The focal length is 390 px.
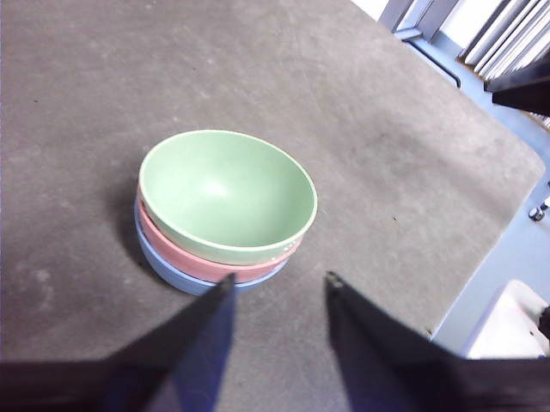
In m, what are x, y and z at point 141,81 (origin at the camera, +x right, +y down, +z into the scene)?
(-0.194, -0.174, 0.543)

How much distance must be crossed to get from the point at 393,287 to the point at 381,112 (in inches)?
14.78

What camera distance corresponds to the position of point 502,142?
820 mm

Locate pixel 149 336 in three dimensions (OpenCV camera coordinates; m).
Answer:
(-0.030, 0.029, 0.089)

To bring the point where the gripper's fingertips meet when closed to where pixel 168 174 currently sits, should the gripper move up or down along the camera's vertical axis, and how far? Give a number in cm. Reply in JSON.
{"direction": "up", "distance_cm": 5.9}

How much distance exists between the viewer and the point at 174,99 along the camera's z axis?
54.3cm

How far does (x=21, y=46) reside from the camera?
0.501 m

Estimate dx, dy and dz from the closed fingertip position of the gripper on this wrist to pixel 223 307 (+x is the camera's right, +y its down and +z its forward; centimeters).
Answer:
(-1.7, -0.1, -1.3)

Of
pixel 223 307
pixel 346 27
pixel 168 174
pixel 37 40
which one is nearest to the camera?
pixel 223 307

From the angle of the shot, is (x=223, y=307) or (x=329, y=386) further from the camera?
(x=329, y=386)

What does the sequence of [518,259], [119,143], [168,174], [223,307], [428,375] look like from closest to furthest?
[428,375], [223,307], [168,174], [119,143], [518,259]

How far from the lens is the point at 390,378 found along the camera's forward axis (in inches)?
3.05

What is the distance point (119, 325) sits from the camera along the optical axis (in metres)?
0.339

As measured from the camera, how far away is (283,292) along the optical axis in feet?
1.369

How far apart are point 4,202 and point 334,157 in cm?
41.5

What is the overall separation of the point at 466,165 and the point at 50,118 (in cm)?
65.4

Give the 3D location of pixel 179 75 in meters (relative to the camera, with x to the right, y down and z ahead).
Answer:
(-0.152, -0.196, 0.581)

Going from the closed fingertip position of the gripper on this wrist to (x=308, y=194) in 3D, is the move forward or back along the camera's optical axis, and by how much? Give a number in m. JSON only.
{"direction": "forward", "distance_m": 0.229}

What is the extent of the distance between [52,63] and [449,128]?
26.99 inches

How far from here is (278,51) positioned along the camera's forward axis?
731 mm

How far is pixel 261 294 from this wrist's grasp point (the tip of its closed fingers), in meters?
0.290

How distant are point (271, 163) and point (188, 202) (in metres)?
0.096

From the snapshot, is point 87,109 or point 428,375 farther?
point 87,109

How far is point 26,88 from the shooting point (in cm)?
46.2

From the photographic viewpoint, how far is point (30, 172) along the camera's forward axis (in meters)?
0.399

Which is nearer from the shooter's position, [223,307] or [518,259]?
[223,307]

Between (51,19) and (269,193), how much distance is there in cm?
43.1
